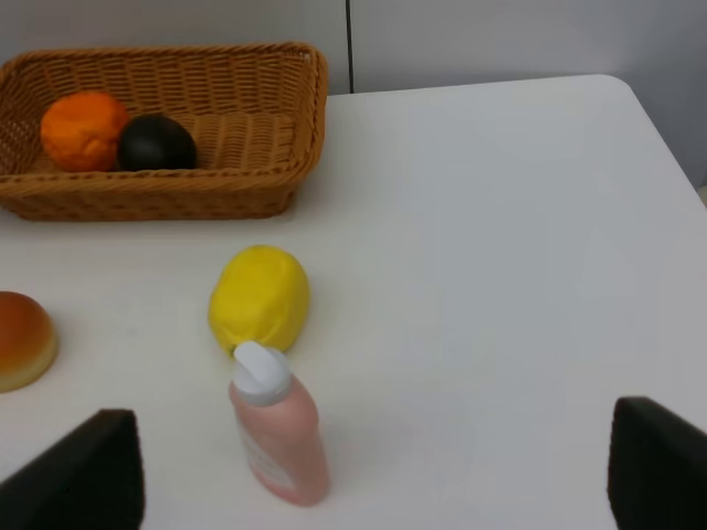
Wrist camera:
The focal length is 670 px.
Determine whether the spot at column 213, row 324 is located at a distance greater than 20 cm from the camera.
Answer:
yes
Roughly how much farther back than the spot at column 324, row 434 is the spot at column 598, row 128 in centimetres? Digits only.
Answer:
20.3
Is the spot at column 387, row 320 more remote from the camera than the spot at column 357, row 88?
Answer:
no
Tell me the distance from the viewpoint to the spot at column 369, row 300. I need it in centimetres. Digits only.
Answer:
50.2
